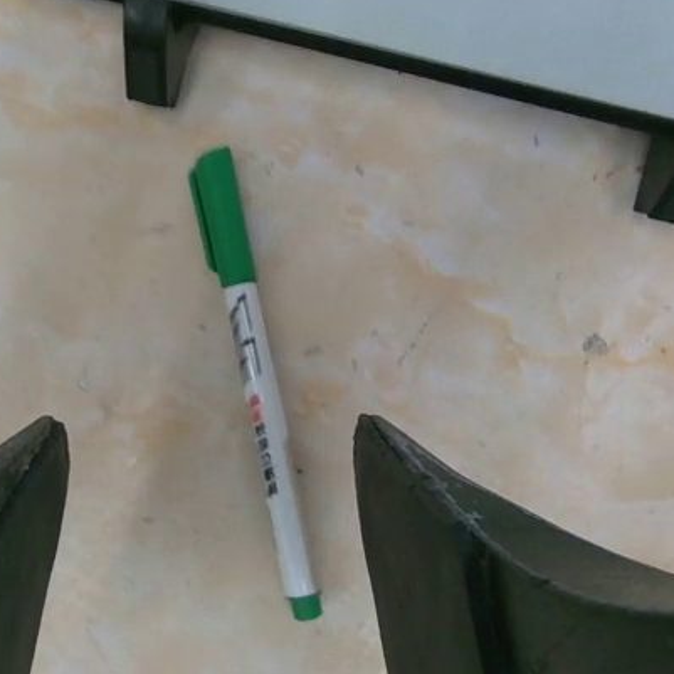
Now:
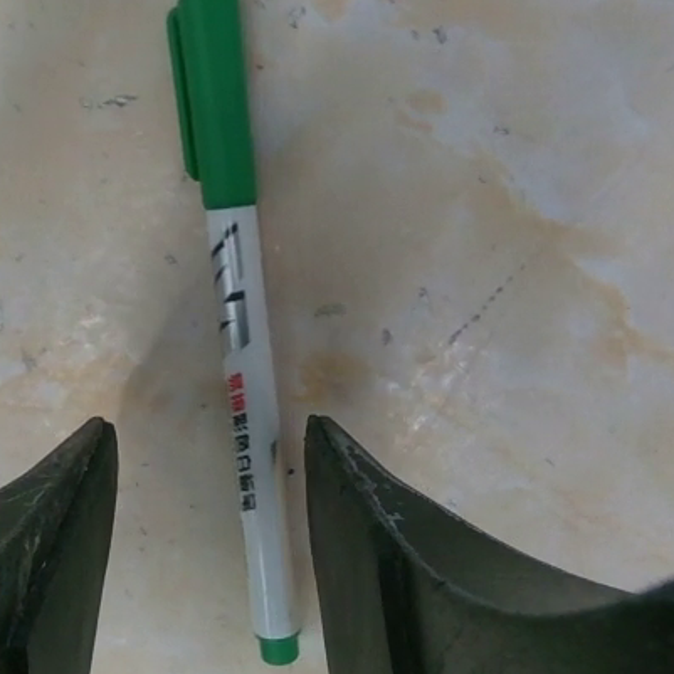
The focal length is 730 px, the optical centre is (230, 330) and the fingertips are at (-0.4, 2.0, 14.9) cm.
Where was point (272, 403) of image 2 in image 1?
[281, 414]
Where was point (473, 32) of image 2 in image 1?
[379, 167]
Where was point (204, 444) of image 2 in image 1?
[236, 457]
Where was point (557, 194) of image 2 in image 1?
[450, 259]
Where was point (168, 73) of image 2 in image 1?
[191, 207]
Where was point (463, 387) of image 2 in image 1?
[413, 395]
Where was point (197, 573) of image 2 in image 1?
[239, 561]
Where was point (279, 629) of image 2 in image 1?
[301, 589]
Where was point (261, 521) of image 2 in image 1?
[281, 502]
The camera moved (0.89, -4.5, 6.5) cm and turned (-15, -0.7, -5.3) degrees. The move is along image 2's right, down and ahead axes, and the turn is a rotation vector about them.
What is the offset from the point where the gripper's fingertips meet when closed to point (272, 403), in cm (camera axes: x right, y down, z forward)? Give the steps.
Same point in image 1: (281, 414)
Lens distortion: small
Corrected for the turn = (281, 414) rotated by (15, 0.7, 5.3) degrees = (291, 227)
Disparity in y = 227 - 403 = -176 px
Pixels from centre = 227 - 330 = -103 px
Depth = (focal length * move down - pixels from centre * move ahead) / disparity = (730 * (-4.5) - (-103) * 6.5) / (-176) = (-3285 - (-669.5)) / (-176) = -2615.5 / (-176) = 14.9 cm
Right of the camera = (x - centre x) * depth / focal length = (272 - 230) * 14.9 / 730 = 0.9 cm
Down from the camera = (y - centre y) * depth / focal length = (403 - 330) * 14.9 / 730 = 1.5 cm
From the fingertips = (right, down, depth) - fingertips = (0.9, 1.5, 14.9) - (-0.4, 2.0, 14.9) = (1.3, -0.5, 0.0) cm
Would the fingertips close on that exact spot? yes
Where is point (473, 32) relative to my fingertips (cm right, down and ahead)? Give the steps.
Same point in image 1: (379, 167)
Lens distortion: small
Corrected for the turn = (379, 167) rotated by (15, 0.7, 5.3) degrees = (429, -35)
Disparity in y = -35 - 32 = -67 px
Pixels from centre = -35 - 330 = -365 px
Depth = (focal length * move down - pixels from centre * move ahead) / disparity = (730 * (-4.5) - (-365) * 6.5) / (-67) = (-3285 - (-2372.5)) / (-67) = -912.5 / (-67) = 13.6 cm
Right of the camera = (x - centre x) * depth / focal length = (473 - 230) * 13.6 / 730 = 4.5 cm
Down from the camera = (y - centre y) * depth / focal length = (32 - 330) * 13.6 / 730 = -5.6 cm
From the fingertips = (right, down, depth) - fingertips = (4.5, -5.6, 13.6) - (-0.4, 2.0, 14.9) = (4.9, -7.6, -1.3) cm
Would the fingertips close on that exact spot? no
